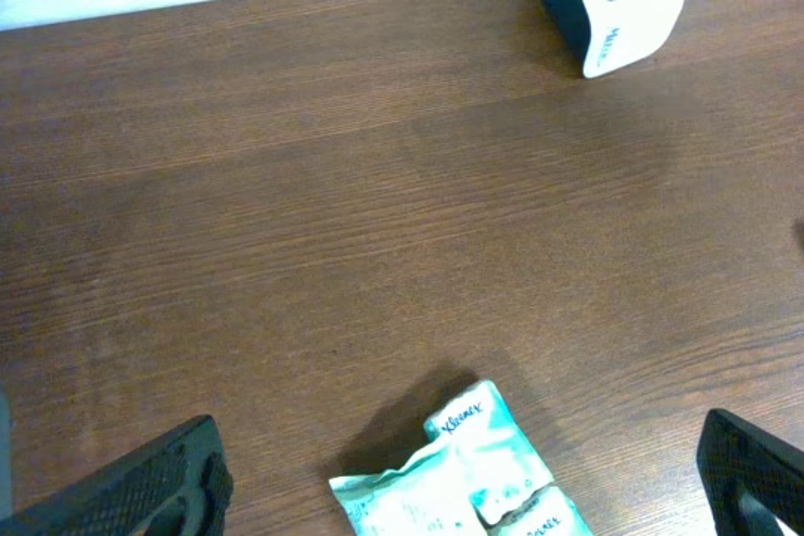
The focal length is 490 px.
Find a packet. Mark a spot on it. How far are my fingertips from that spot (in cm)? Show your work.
Where the fingertips would meet: at (460, 440), depth ≈ 9.5 cm
Packet: at (503, 466), depth ≈ 30.1 cm
Ahead = object depth − fingertip depth = 30.1 − 9.5 = 20.6 cm
Right of the fingertips ≈ 2.5 cm
Down from the fingertips ≈ 8.9 cm
Total distance = √(ahead² + right² + down²) = √(20.6² + 2.5² + 8.9²) = 22.6 cm
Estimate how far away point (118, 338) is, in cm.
32.9
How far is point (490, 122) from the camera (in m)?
0.40
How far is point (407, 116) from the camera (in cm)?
39.4
